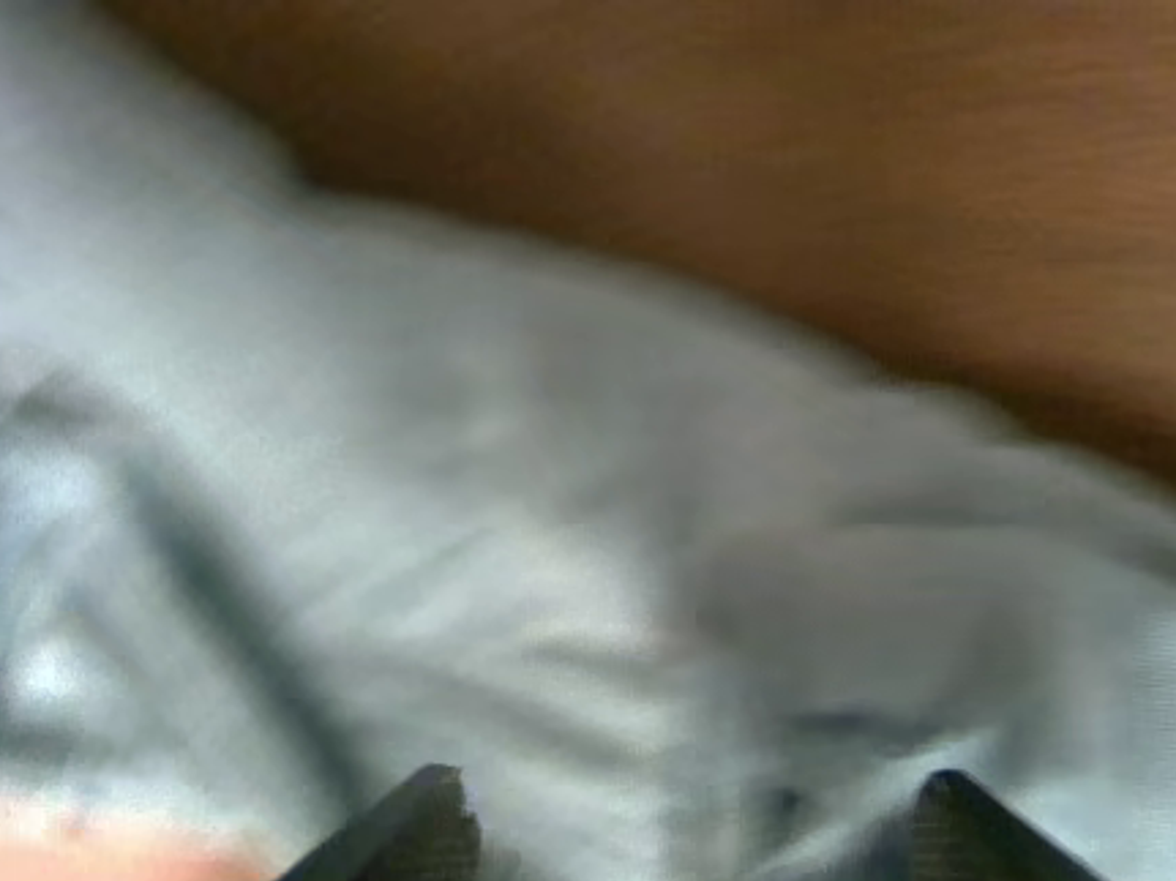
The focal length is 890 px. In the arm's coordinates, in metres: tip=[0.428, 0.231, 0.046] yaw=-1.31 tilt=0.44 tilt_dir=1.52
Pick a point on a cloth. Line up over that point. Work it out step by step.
Cloth: at (680, 574)
Going straight down, the gripper lands at: (819, 625)
Gap right in the picture ≈ -0.022 m
Gap up in the picture ≈ 0.005 m
Picture right, in the arm's axes = (cos(yaw), sin(yaw)) = (cos(-1.31), sin(-1.31)) = (0.258, -0.966)
Picture up, in the arm's axes = (-sin(yaw), cos(yaw)) = (0.966, 0.258)
Move = gap right × picture right + gap up × picture up = -0.022 × (0.258, -0.966) + 0.005 × (0.966, 0.258) = (-0.001, 0.023) m
Target = tip + move = (0.428, 0.231) + (-0.001, 0.023) = (0.427, 0.254) m
Distance to move = √((-0.001)² + 0.023²) = 0.023 m
Lined up before moving (within 0.02 m)? 0.023 ≥ 0.02, so no
